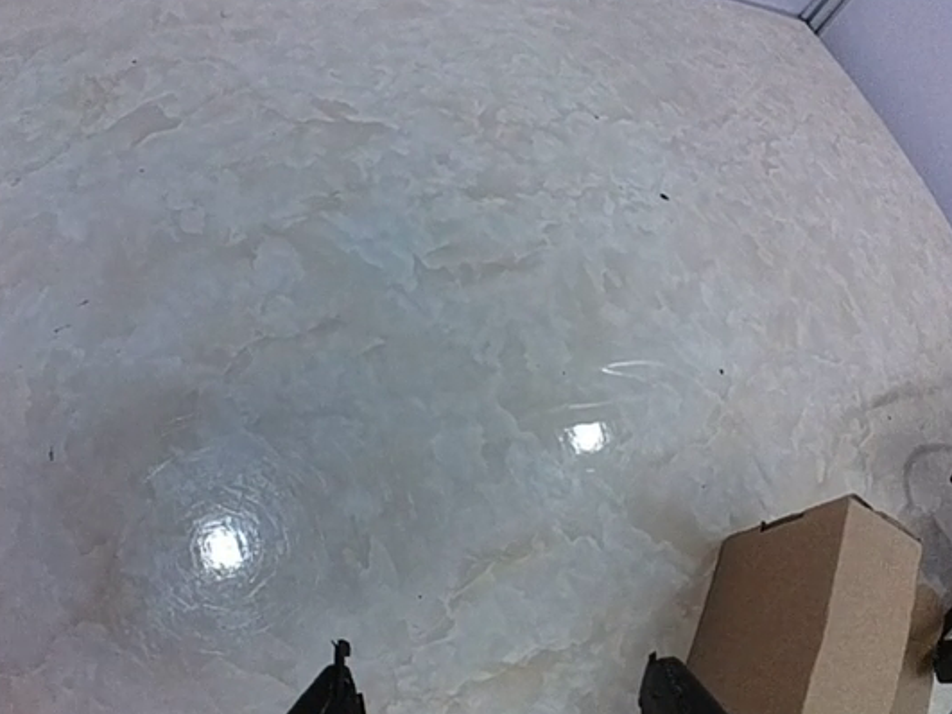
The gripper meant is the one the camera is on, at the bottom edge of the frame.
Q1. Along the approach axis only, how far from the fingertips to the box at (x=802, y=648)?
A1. approx. 7.5 centimeters

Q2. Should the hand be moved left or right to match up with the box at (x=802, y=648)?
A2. right

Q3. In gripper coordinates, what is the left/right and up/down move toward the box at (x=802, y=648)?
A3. right by 11.5 centimeters and down by 9.5 centimeters

